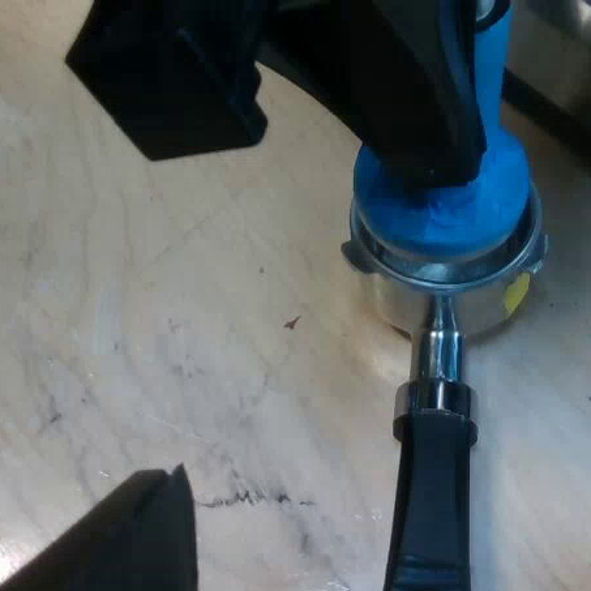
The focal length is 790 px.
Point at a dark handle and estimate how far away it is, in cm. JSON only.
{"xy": [428, 568], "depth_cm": 21.5}
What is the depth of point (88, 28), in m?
0.112
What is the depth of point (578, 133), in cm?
28.7
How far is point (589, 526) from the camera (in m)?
0.246
